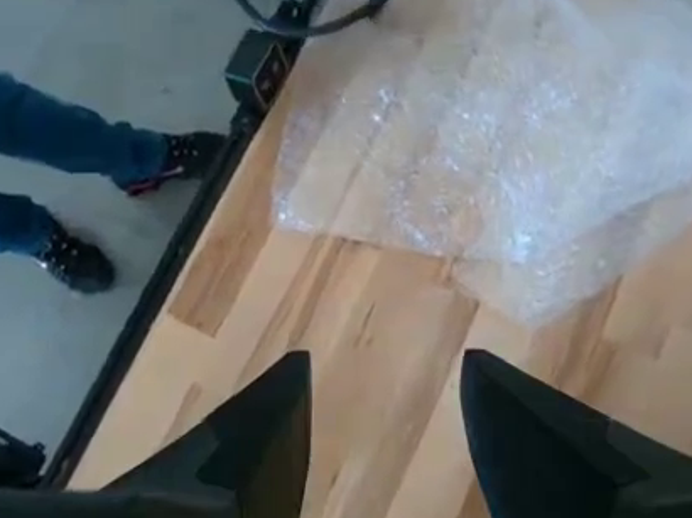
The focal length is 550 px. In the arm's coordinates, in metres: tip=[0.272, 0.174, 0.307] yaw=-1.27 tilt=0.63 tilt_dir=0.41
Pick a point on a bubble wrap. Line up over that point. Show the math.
Bubble wrap: pixel (532, 120)
Where the gripper would land: (383, 417)
Gap right in the picture ≈ 0.126 m
Gap up in the picture ≈ 0.235 m
Picture right, in the arm's axes = (cos(yaw), sin(yaw)) = (cos(-1.27), sin(-1.27)) = (0.296, -0.955)
Picture up, in the arm's axes = (-sin(yaw), cos(yaw)) = (0.955, 0.296)
Move = gap right × picture right + gap up × picture up = 0.126 × (0.296, -0.955) + 0.235 × (0.955, 0.296) = (0.262, -0.051) m
New position = tip + move = (0.272, 0.174) + (0.262, -0.051) = (0.534, 0.123) m
Length of the move = √(0.262² + (-0.051)²) = 0.267 m
Already lined up (within 0.02 m)? 0.267 ≥ 0.02, so no
